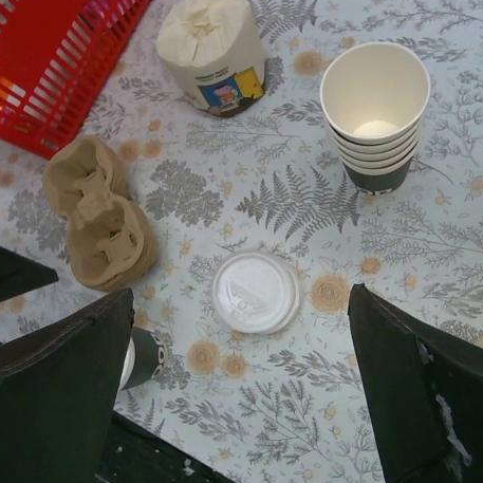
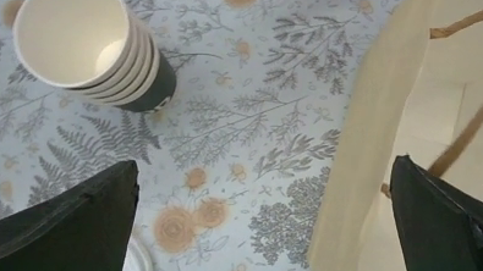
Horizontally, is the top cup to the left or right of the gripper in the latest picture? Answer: left
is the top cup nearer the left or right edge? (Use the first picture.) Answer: right
